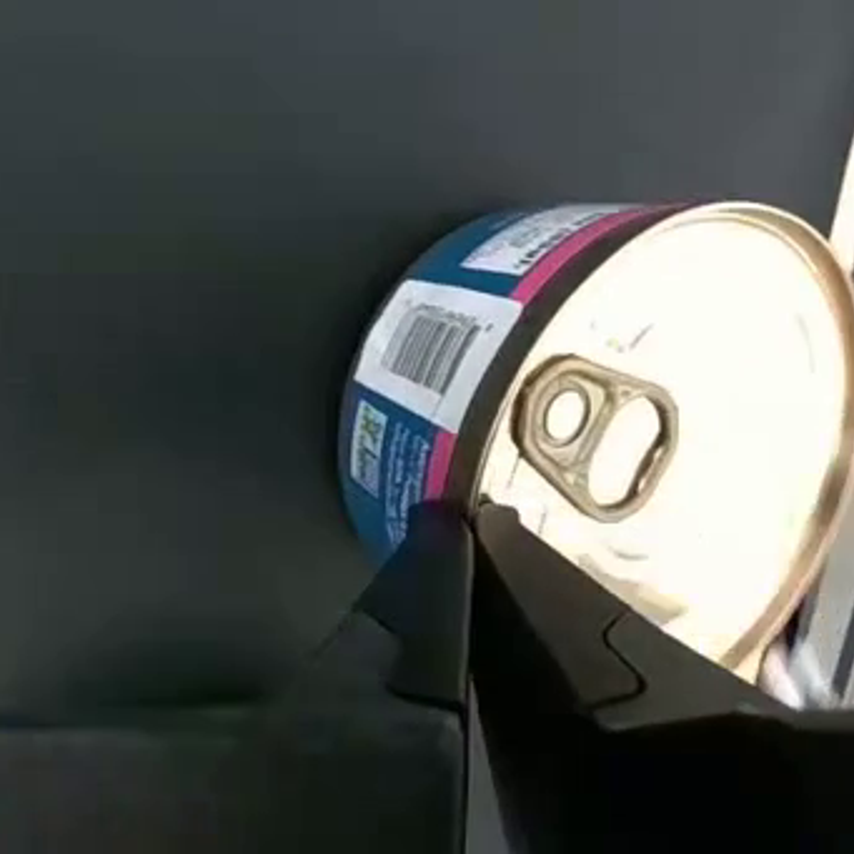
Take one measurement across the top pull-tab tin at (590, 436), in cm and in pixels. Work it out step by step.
Actual size: about 2.2 cm
Edge pixels: (568, 501), (614, 371)
Size in pixels = sqrt((614 - 568)^2 + (501 - 371)^2) = 138 px
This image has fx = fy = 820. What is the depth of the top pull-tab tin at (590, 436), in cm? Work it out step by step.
Depth = focal length * actual size / size in pixels = 820 * 2.2 / 138 = 13.1 cm
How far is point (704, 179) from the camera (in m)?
0.168
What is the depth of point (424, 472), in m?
0.113
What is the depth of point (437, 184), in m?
0.139
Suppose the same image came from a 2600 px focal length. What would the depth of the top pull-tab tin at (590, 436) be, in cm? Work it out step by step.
Depth = focal length * actual size / size in pixels = 2600 * 2.2 / 138 = 41.4 cm
